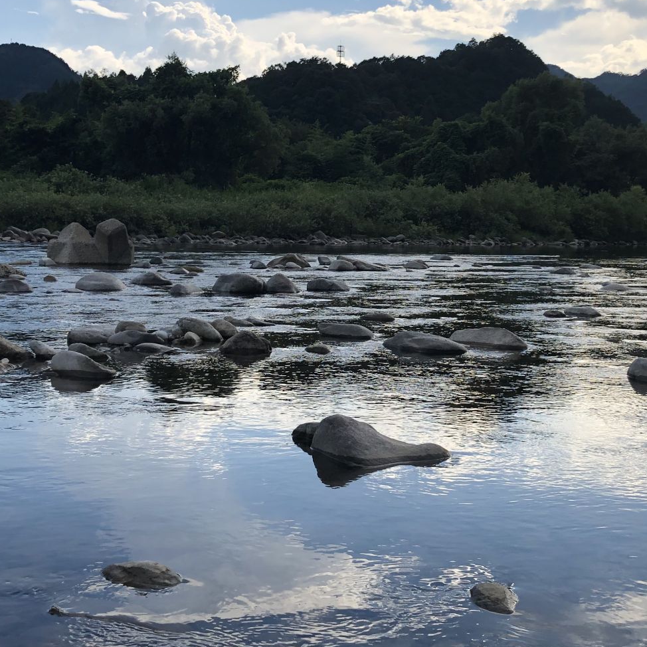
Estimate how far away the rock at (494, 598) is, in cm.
390.2
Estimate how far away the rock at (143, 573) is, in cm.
404.3
